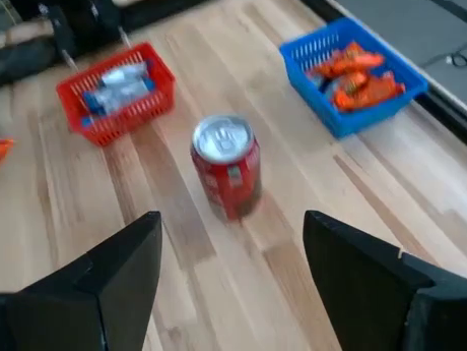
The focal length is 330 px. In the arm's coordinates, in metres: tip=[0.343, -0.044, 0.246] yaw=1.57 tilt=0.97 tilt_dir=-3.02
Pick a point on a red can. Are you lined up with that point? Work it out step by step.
Red can: pixel (225, 156)
Where the gripper would land if lowered straight down: (267, 335)
Gap right in the picture ≈ -0.019 m
Gap up in the picture ≈ 0.125 m
Picture right, in the arm's axes = (cos(yaw), sin(yaw)) = (cos(1.57), sin(1.57)) = (0.001, 1.000)
Picture up, in the arm's axes = (-sin(yaw), cos(yaw)) = (-1.000, 0.001)
Move = gap right * picture right + gap up * picture up = -0.019 * (0.001, 1.000) + 0.125 * (-1.000, 0.001) = (-0.125, -0.019) m
Target = tip + move = (0.343, -0.044) + (-0.125, -0.019) = (0.218, -0.063) m
Length of the move = sqrt((-0.125)^2 + (-0.019)^2) = 0.126 m
Lined up (within 0.02 m)? 0.126 >= 0.02, so no
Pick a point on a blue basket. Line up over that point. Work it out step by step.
Blue basket: pixel (307, 51)
Where the gripper would land if lowered straight down: (267, 335)
Gap right in the picture ≈ 0.093 m
Gap up in the picture ≈ 0.350 m
Picture right, in the arm's axes = (cos(yaw), sin(yaw)) = (cos(1.57), sin(1.57)) = (0.001, 1.000)
Picture up, in the arm's axes = (-sin(yaw), cos(yaw)) = (-1.000, 0.001)
Move = gap right * picture right + gap up * picture up = 0.093 * (0.001, 1.000) + 0.350 * (-1.000, 0.001) = (-0.350, 0.093) m
Target = tip + move = (0.343, -0.044) + (-0.350, 0.093) = (-0.007, 0.049) m
Length of the move = sqrt((-0.350)^2 + 0.093^2) = 0.362 m
Already lined up (within 0.02 m)? 0.362 >= 0.02, so no
